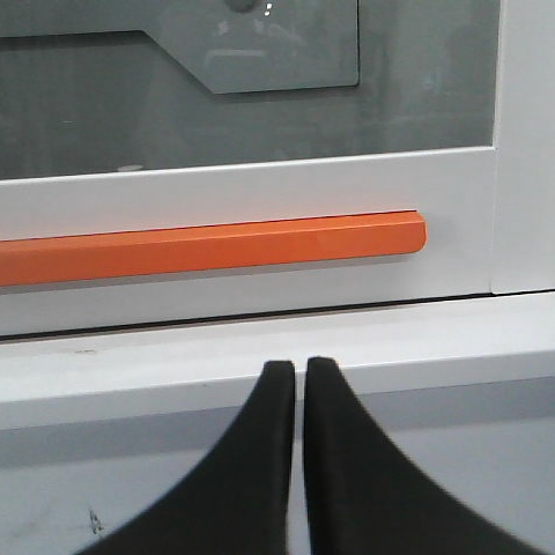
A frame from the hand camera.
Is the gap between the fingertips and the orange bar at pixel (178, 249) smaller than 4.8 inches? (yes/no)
No.
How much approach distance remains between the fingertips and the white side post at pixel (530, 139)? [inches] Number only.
11.0
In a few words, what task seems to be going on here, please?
Unclear; possibly approaching a white appliance-like unit
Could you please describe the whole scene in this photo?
Two dark, tapered gripper fingers reach up from the bottom edge over a smooth grey surface, facing a white structure. A long orange bar runs across the front of the white structure, with a white ledge below it. Above the bar is a grey, glass-like panel with an angular grey shape visible in it.
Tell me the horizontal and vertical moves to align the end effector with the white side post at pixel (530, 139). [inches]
right 6.1 and up 0.4
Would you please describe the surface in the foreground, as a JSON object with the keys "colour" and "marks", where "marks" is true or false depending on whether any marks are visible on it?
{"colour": "grey", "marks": true}
